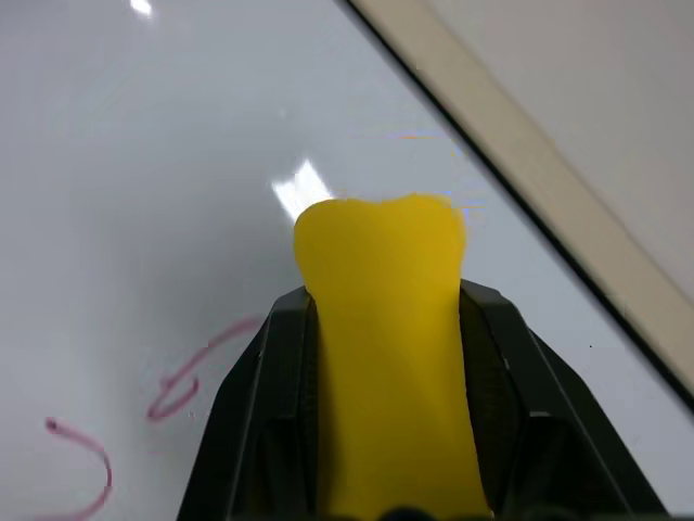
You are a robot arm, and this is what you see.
The eraser at (385, 359) sits 82 mm from the camera.
From where the picture was taken, the spot at pixel (360, 469) is about 77 mm away.
Of the spot at pixel (286, 493) and the spot at pixel (374, 227), the camera is farther from the spot at pixel (374, 227).
